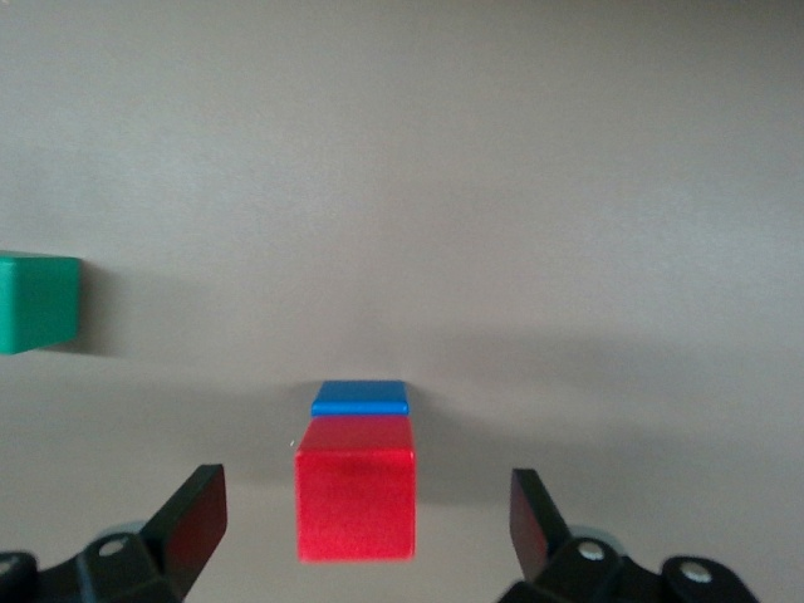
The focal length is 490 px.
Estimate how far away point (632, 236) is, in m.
0.294
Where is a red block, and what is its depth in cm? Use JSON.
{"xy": [356, 486], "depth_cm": 20.2}
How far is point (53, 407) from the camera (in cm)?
29.7
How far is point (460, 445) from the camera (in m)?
0.303
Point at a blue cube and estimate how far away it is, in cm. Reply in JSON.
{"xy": [361, 398], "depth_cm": 25.8}
